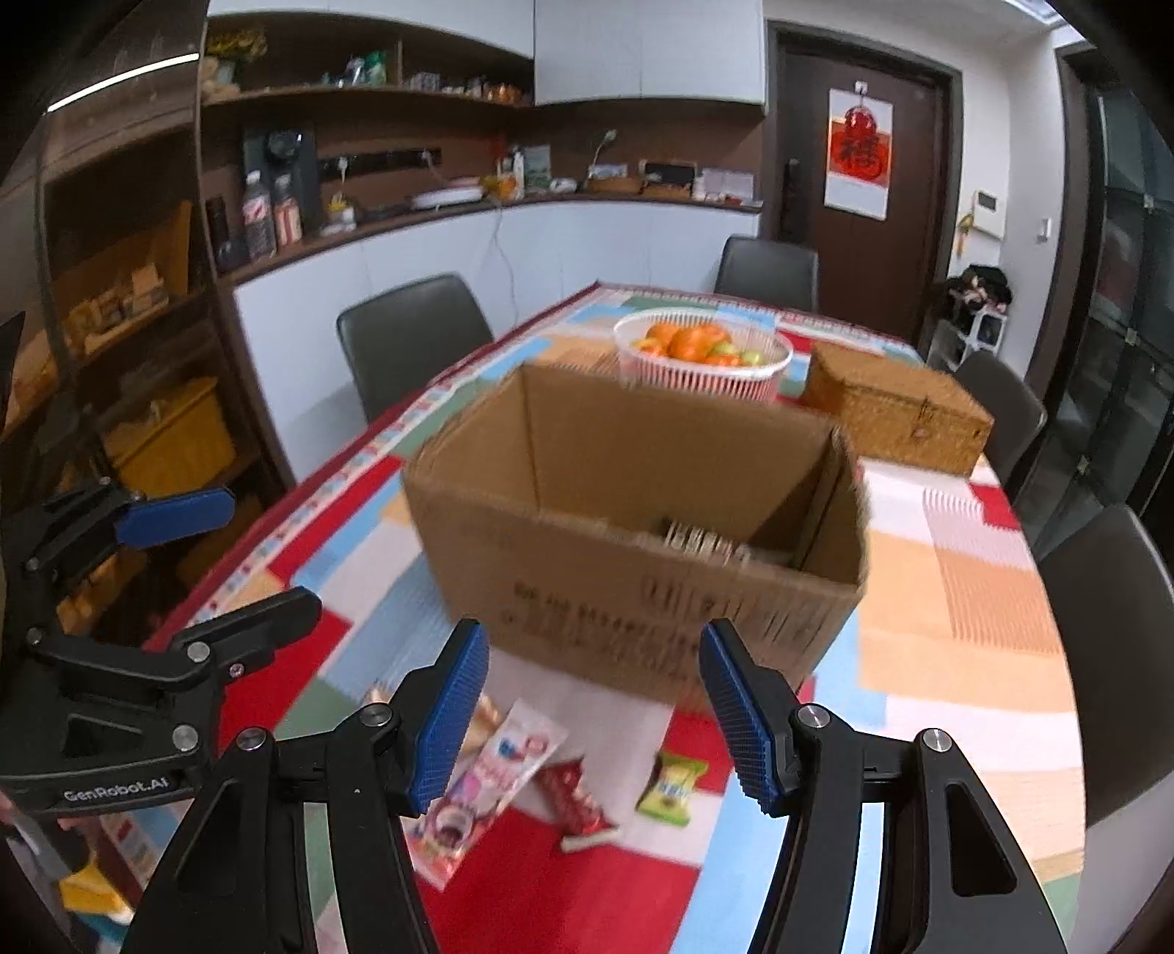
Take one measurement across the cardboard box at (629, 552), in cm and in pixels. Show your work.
Physical span ~ 19.1 cm
Edges: (607, 684), (658, 388)
Span in pixels = sqrt((658 - 607)**2 + (684 - 388)**2) = 300 px
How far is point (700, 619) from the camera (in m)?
0.192
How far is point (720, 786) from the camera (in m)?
0.225
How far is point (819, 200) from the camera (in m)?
1.636
